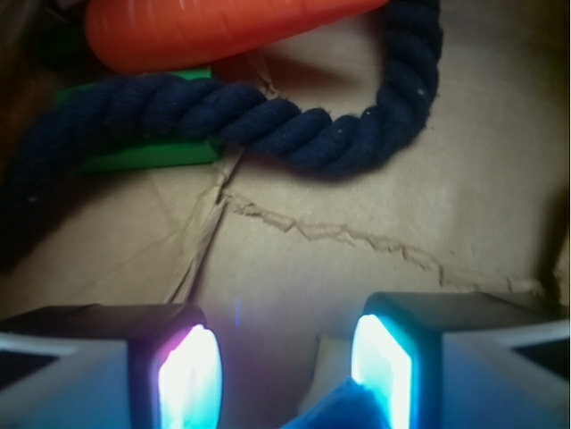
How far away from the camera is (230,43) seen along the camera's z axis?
81 millimetres

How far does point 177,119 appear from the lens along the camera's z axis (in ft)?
0.25

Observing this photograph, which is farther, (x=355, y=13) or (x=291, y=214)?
(x=291, y=214)

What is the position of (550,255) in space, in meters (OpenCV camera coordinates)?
(0.086, 0.011, 0.082)

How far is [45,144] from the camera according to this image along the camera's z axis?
7.8cm

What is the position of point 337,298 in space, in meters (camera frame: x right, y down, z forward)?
(0.021, 0.025, 0.091)

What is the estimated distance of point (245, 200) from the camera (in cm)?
9.9

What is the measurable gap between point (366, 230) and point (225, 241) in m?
0.05

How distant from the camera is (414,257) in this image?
9.0cm

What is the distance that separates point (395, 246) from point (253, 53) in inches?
3.09

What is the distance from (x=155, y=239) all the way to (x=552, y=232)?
12.9cm

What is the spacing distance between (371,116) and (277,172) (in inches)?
1.34

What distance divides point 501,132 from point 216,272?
0.340ft

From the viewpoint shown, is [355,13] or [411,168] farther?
[411,168]

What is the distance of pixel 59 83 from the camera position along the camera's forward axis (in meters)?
0.11

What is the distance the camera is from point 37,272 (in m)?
0.11

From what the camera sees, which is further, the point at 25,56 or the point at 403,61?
the point at 25,56

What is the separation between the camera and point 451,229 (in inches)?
3.51

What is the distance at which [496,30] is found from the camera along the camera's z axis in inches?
3.52

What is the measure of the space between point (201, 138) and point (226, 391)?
3.12 inches

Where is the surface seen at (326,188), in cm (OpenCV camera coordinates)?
(1.8, -1.0, 9.7)
